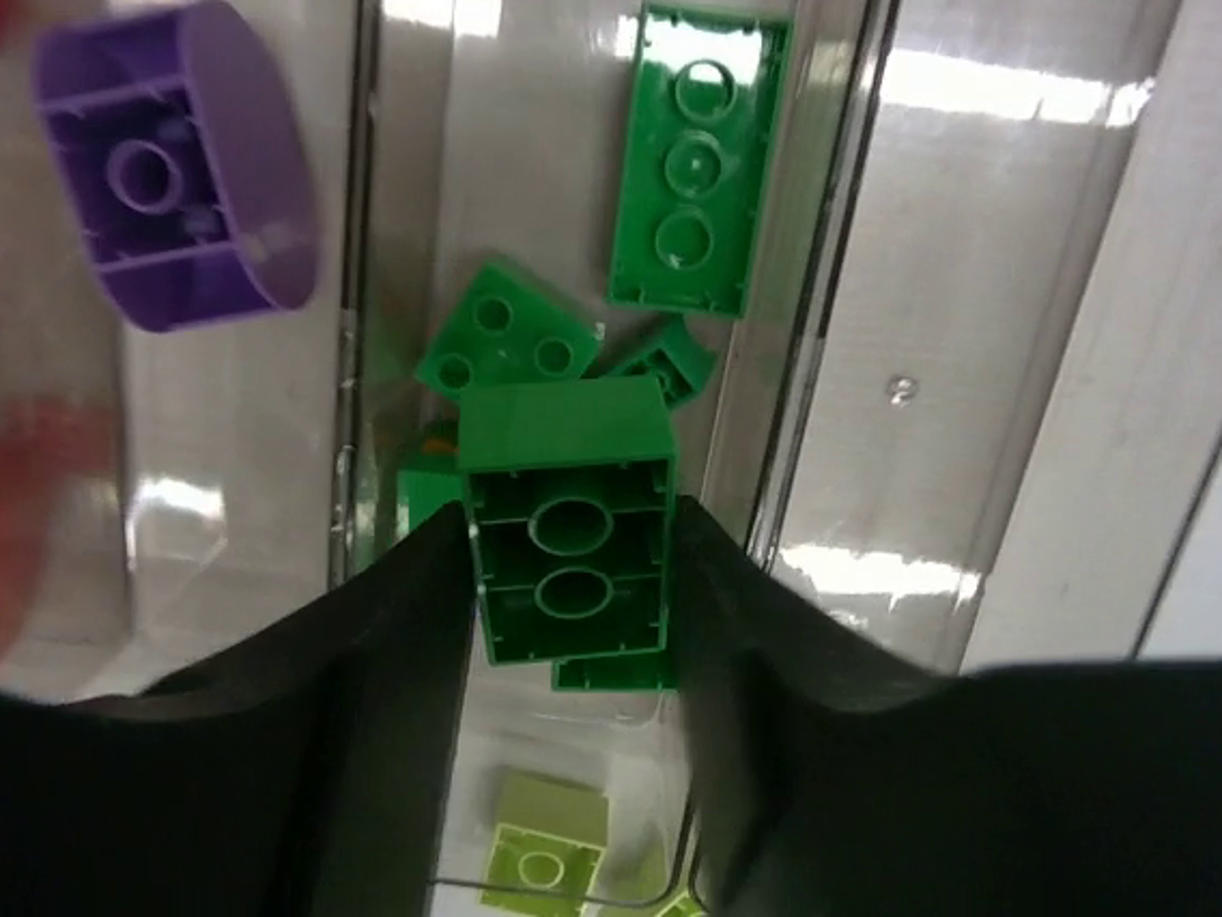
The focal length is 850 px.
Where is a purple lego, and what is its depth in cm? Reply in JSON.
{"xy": [164, 110], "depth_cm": 15.8}
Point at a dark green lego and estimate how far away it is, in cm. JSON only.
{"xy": [711, 65], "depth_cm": 17.8}
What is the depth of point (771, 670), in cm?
7.4
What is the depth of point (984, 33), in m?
0.185
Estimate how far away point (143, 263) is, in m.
0.162
